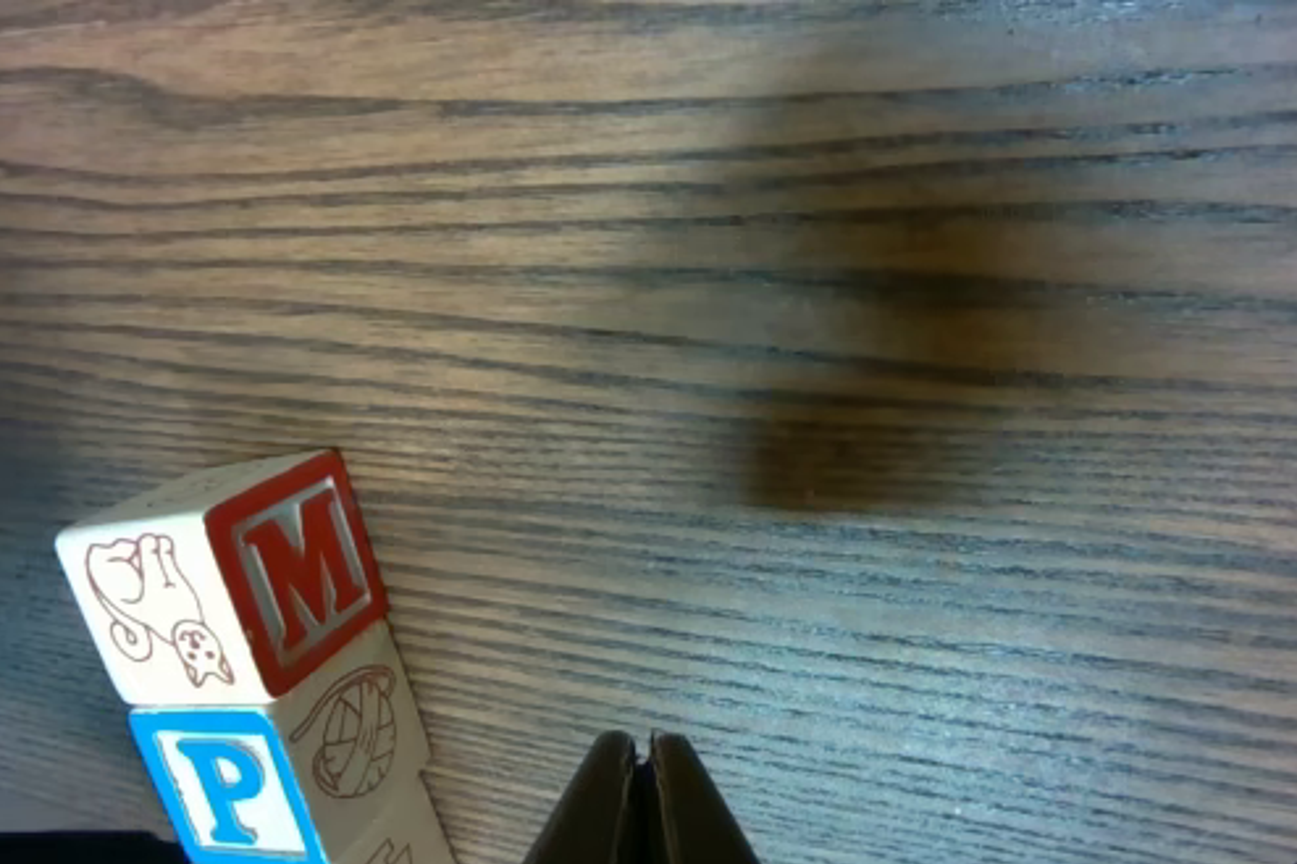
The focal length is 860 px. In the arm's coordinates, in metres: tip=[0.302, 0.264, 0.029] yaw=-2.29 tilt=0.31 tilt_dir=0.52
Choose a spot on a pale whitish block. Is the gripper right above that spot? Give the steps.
Pale whitish block: at (221, 568)
Spot straight below the gripper: (710, 623)
Error right in the picture ≈ -0.062 m
Error up in the picture ≈ 0.013 m
Picture right, in the arm's axes = (cos(yaw), sin(yaw)) = (cos(-2.29), sin(-2.29)) = (-0.659, -0.752)
Picture up, in the arm's axes = (-sin(yaw), cos(yaw)) = (0.752, -0.659)
Move = error right · picture right + error up · picture up = -0.062 · (-0.659, -0.752) + 0.013 · (0.752, -0.659) = (0.051, 0.038) m
New position = tip + move = (0.302, 0.264) + (0.051, 0.038) = (0.353, 0.302) m
Distance to move = √(0.051² + 0.038²) = 0.064 m
Lined up (within 0.02 m)? 0.064 ≥ 0.02, so no
